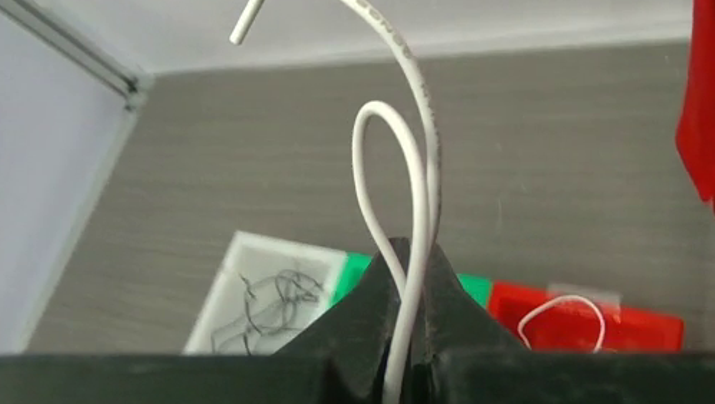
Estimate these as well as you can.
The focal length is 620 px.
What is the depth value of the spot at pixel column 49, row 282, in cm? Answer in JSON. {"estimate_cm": 79.6}
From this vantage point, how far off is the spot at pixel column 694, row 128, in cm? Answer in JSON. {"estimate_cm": 26.8}
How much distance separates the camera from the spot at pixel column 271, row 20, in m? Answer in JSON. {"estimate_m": 0.697}
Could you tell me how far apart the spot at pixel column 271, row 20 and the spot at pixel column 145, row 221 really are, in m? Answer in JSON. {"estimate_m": 0.275}
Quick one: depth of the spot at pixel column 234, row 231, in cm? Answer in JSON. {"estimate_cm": 67.0}
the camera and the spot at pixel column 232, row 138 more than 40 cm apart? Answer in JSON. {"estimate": true}
